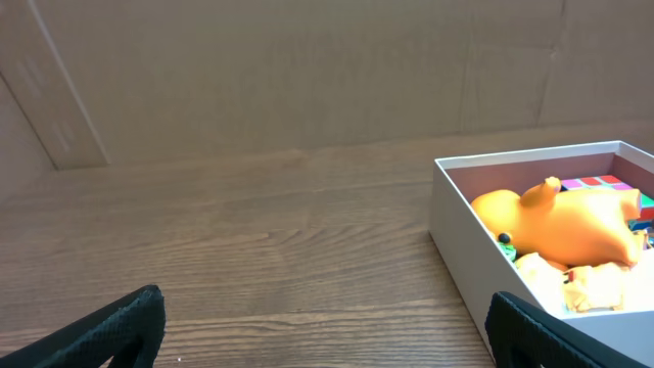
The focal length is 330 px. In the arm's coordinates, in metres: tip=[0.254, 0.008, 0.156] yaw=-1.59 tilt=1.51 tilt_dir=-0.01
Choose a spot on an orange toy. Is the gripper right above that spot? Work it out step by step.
Orange toy: at (566, 225)
Spot straight below the gripper: below the picture
Gap right in the picture ≈ 0.185 m
Gap up in the picture ≈ 0.149 m
Picture right, in the arm's axes = (cos(yaw), sin(yaw)) = (cos(-1.59), sin(-1.59)) = (-0.019, -1.000)
Picture up, in the arm's axes = (-sin(yaw), cos(yaw)) = (1.000, -0.019)
Move = gap right · picture right + gap up · picture up = 0.185 · (-0.019, -1.000) + 0.149 · (1.000, -0.019) = (0.145, -0.188) m
Goal = tip + move = (0.254, 0.008) + (0.145, -0.188) = (0.399, -0.180) m
Length of the move = √(0.145² + (-0.188)²) = 0.237 m
Lined up (within 0.02 m)? 0.237 ≥ 0.02, so no
